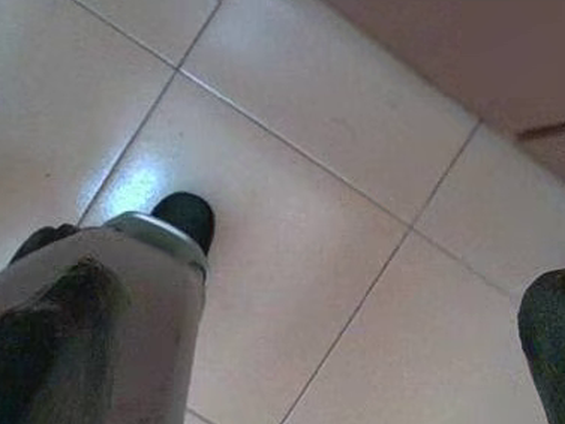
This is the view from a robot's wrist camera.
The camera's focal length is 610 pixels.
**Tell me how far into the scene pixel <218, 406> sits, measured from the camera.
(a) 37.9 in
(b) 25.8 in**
(b)

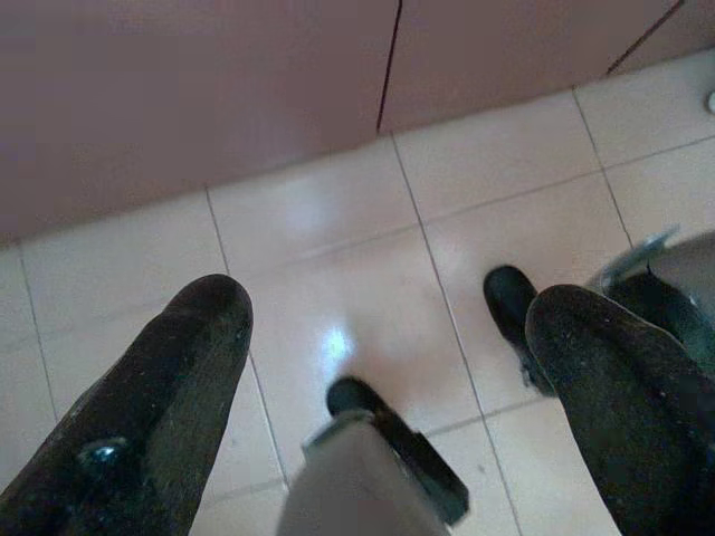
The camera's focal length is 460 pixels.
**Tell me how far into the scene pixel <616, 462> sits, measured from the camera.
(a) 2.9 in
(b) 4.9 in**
(a)

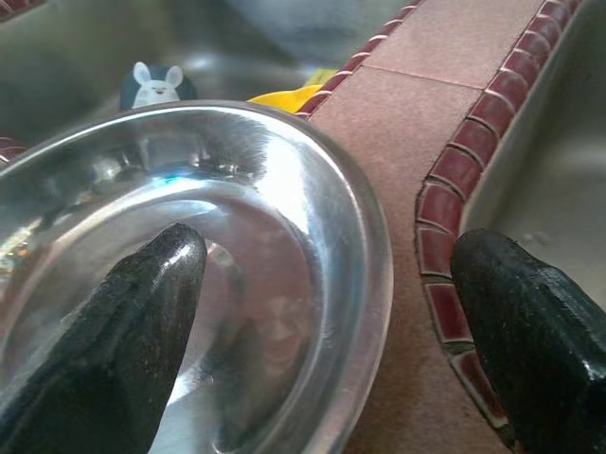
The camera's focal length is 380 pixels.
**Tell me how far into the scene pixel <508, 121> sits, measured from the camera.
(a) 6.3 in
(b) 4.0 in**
(a)

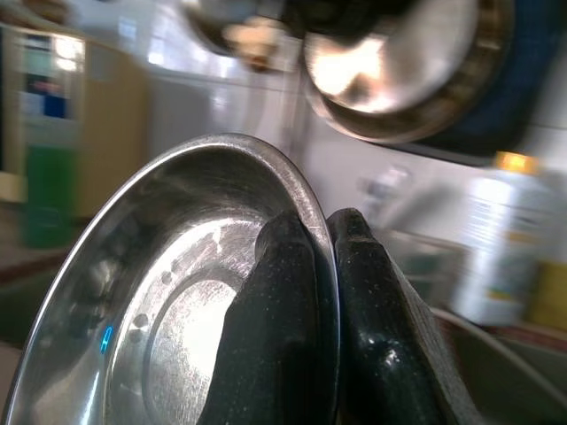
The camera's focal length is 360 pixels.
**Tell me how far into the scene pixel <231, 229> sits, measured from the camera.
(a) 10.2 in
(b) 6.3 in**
(b)

